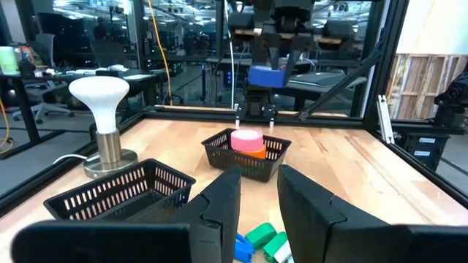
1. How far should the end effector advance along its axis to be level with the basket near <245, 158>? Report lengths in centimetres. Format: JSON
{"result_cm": 29.9}
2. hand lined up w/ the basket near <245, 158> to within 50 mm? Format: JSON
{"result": false}
